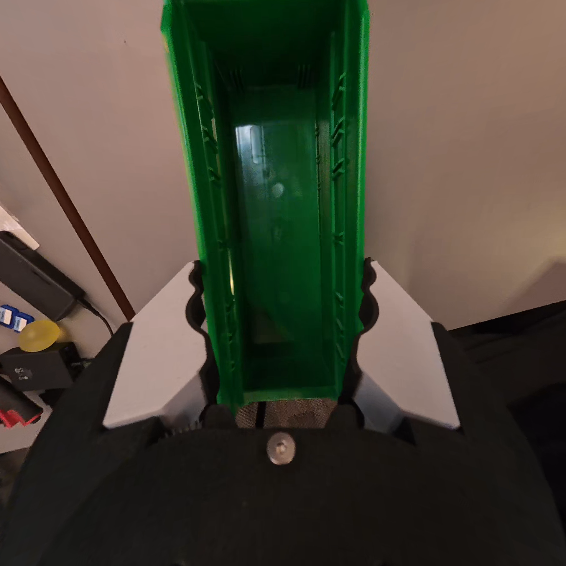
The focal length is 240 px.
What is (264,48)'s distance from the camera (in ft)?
0.54

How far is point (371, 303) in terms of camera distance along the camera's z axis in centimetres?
9.7

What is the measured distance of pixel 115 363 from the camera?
0.07 m

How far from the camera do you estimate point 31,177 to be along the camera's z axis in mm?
306

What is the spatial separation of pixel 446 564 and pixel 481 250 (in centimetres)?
39.6

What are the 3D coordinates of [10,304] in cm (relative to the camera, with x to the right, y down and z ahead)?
(-41.5, 3.3, 36.1)

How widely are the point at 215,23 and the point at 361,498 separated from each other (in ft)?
0.74

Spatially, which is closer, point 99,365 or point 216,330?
point 99,365

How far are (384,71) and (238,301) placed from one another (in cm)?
30.6

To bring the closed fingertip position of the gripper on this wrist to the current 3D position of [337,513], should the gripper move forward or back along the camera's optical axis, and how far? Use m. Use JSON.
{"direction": "back", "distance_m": 0.111}

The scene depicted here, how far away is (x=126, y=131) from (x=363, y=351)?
37.1cm

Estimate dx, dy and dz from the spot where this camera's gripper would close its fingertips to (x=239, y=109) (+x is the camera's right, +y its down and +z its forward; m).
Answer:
(-0.037, -0.132, 0.050)

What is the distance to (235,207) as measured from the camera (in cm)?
20.4

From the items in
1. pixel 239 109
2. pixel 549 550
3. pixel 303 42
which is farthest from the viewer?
pixel 239 109

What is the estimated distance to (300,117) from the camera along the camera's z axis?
7.94 inches

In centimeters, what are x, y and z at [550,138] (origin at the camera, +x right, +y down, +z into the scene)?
(32.3, -17.5, 28.7)

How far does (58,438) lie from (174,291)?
5.8 cm

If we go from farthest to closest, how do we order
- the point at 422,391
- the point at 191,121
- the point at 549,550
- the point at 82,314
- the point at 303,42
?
the point at 82,314 > the point at 303,42 > the point at 191,121 > the point at 422,391 > the point at 549,550

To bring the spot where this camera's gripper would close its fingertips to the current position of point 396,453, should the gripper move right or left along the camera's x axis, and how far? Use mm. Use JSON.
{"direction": "right", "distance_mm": 23}

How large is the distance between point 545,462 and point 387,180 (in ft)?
1.48

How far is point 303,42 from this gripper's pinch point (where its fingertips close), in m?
0.15

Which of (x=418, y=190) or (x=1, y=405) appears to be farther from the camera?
(x=1, y=405)

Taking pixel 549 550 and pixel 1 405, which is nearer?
pixel 549 550

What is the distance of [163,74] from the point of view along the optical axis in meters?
0.27

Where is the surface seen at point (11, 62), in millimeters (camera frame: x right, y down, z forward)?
(-311, -253, 272)

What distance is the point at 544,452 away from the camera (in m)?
0.34

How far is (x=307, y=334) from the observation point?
0.23 meters
